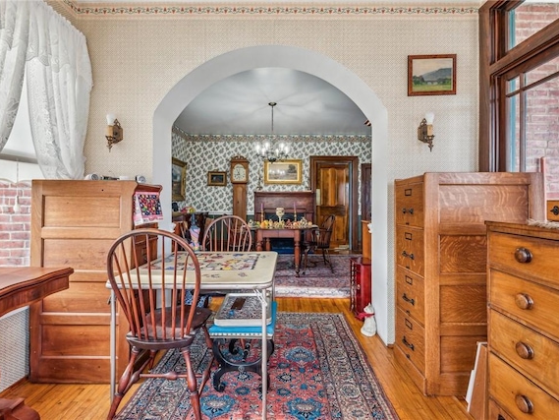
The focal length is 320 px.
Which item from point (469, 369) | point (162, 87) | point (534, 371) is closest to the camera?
point (534, 371)

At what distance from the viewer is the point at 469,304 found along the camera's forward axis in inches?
79.9

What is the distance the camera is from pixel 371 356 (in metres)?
2.56

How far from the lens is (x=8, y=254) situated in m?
2.21

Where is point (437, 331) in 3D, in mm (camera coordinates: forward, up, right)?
(2034, -774, 1004)

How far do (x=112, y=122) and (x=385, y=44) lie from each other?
242 centimetres

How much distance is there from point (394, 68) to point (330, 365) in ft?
8.25

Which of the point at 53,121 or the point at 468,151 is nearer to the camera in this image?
the point at 53,121

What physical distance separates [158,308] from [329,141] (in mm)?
6188

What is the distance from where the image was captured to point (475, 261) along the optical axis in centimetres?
201

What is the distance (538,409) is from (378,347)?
61.6 inches

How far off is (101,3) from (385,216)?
309 cm

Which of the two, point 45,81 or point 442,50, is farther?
point 442,50

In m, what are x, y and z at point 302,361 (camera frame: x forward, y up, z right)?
(2.44, -1.16, 0.17)

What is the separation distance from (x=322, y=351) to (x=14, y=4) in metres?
3.13

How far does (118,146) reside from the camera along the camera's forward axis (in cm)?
273

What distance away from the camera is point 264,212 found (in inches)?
304

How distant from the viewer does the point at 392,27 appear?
279 cm

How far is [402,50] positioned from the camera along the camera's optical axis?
9.14 ft

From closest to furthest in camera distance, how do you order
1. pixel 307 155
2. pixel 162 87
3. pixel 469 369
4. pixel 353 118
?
pixel 469 369 → pixel 162 87 → pixel 353 118 → pixel 307 155

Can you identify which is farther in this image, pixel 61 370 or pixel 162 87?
pixel 162 87

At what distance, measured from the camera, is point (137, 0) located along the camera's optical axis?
271 centimetres

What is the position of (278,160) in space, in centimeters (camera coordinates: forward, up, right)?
(771, 119, -3)
